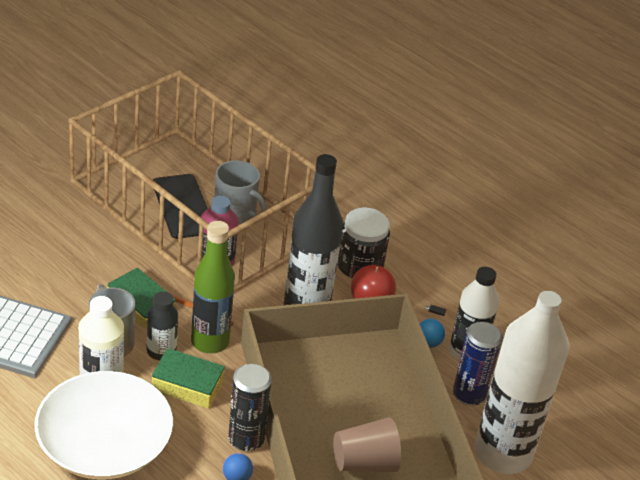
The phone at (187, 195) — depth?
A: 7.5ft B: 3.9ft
A
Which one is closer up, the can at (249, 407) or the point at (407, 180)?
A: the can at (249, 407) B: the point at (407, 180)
A
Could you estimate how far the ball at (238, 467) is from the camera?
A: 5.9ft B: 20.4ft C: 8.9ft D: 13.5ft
A
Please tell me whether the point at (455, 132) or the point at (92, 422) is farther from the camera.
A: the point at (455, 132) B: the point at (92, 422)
A
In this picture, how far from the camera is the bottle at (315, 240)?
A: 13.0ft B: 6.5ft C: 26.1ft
B
